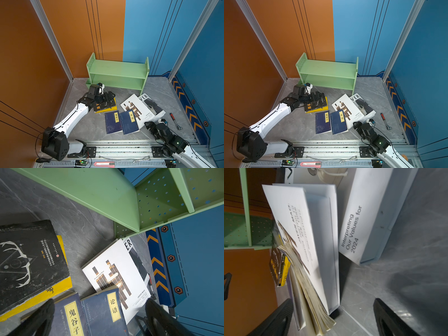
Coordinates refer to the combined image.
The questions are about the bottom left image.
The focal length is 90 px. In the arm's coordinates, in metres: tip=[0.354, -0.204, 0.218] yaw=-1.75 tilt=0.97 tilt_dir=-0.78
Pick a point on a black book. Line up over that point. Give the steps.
Black book: pixel (13, 261)
Spot straight below the gripper: (50, 290)
Error right in the image ≈ -0.078 m
Error up in the image ≈ 0.056 m
Image right, in the arm's axes = (cos(yaw), sin(yaw)) = (cos(-1.75), sin(-1.75)) = (-0.178, -0.984)
Image up, in the arm's axes = (-sin(yaw), cos(yaw)) = (0.984, -0.178)
Move = error right × image right + error up × image up = -0.078 × (-0.178, -0.984) + 0.056 × (0.984, -0.178) = (0.069, 0.067) m
Target = tip + move = (0.354, -0.204) + (0.069, 0.067) = (0.423, -0.137) m
Distance to move = √(0.069² + 0.067²) = 0.096 m
Lined up before moving (within 0.02 m)? 0.096 ≥ 0.02, so no
